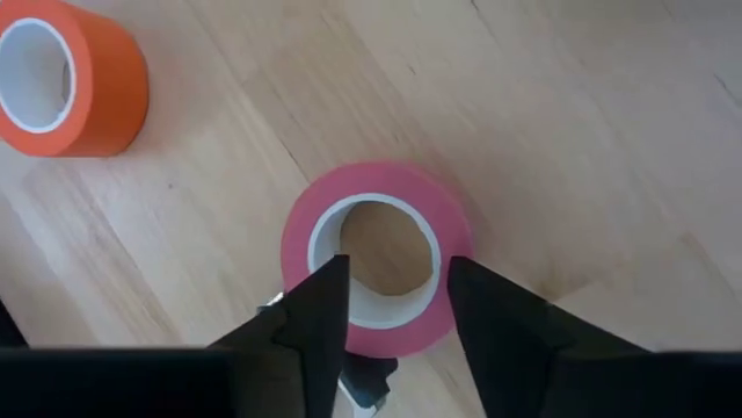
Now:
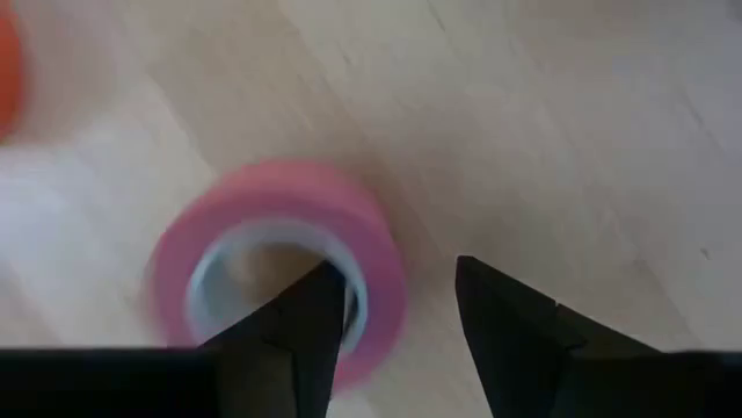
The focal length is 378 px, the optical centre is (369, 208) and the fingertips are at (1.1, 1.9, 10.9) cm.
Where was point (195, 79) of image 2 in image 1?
[280, 91]
